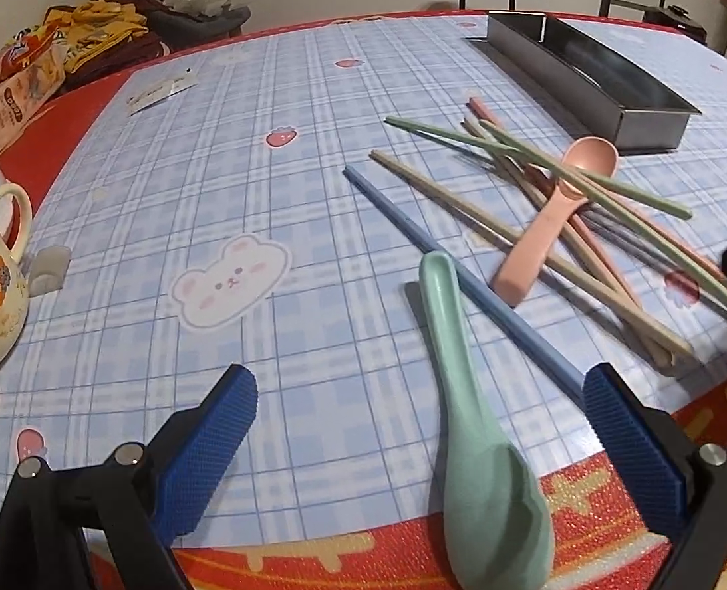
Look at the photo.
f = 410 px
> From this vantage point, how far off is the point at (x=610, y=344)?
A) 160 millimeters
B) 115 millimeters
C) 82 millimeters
A) 160 millimeters
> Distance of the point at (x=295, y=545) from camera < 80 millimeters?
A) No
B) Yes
A) No
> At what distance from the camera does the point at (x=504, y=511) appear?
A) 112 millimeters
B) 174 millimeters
A) 112 millimeters
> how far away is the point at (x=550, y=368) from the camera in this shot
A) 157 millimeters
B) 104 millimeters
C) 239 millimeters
A) 157 millimeters
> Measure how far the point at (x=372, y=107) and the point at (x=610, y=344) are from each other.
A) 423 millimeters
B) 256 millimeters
B) 256 millimeters
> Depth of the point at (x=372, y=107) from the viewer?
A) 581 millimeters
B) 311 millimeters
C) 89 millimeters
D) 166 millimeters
B) 311 millimeters
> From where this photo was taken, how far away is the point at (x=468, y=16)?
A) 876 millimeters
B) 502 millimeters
B) 502 millimeters
